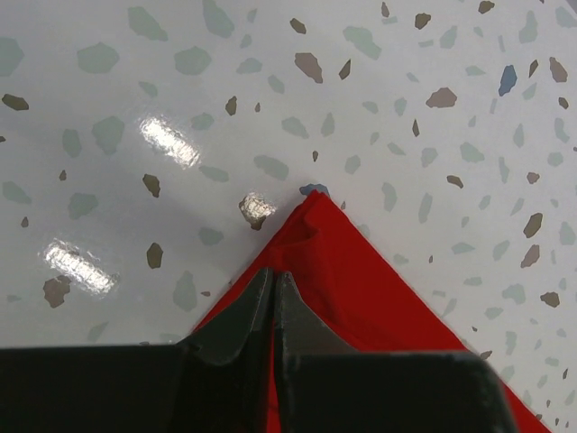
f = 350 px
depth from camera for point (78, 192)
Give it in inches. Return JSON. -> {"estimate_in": 6.9}
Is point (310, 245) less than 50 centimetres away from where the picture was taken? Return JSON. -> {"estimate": true}
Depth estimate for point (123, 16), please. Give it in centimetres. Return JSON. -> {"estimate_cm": 17.4}
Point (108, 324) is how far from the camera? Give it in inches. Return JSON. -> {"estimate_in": 7.3}
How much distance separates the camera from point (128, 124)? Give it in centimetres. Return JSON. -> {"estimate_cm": 17.9}
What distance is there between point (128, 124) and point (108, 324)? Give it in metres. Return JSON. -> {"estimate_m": 0.106}
